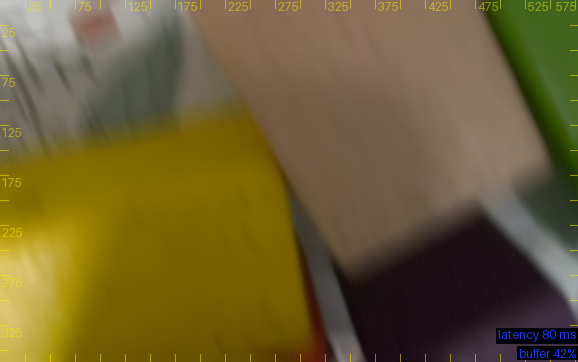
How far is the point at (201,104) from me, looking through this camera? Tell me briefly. About 8.8 cm.
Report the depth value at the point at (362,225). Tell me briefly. 6.8 cm from the camera.
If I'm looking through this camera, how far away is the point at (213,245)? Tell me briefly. Estimated at 6.8 cm.
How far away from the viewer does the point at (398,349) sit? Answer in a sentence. I'd say 8.1 cm.
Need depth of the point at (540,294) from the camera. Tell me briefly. Depth: 7.7 cm.
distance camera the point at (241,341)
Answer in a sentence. The point at (241,341) sits about 7.4 cm away.
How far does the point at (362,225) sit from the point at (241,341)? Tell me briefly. Roughly 2.4 cm in a straight line.
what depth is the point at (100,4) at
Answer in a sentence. The point at (100,4) sits about 7.8 cm away.
